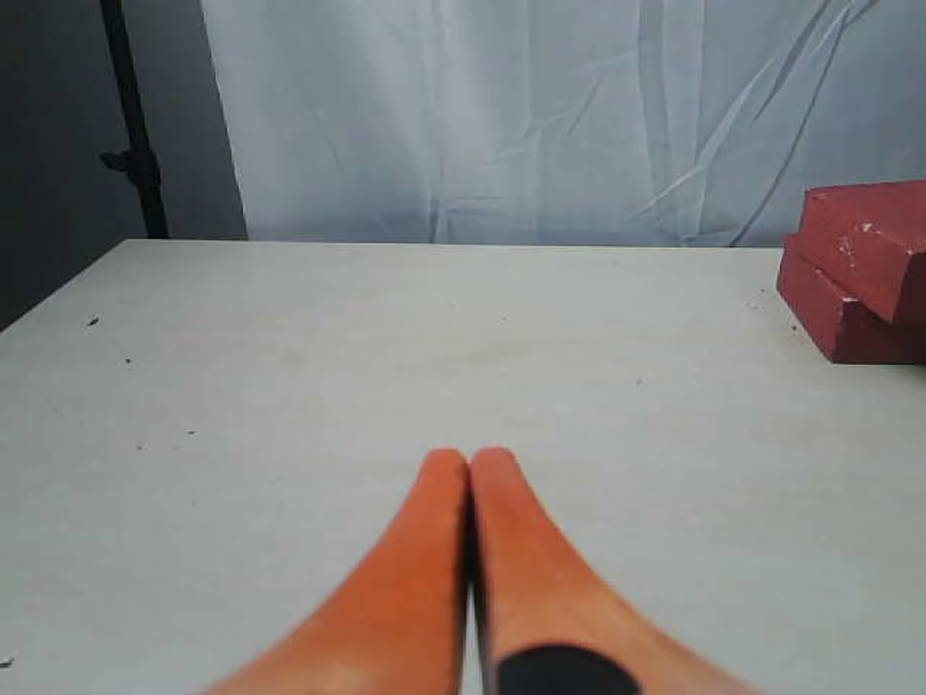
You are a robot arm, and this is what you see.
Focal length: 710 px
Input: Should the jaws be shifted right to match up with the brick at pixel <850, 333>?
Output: Yep
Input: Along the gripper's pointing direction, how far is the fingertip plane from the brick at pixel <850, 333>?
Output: 13.6 in forward.
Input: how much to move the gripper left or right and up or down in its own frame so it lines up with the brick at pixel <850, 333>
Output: 10.2 in right, then 4.3 in down.
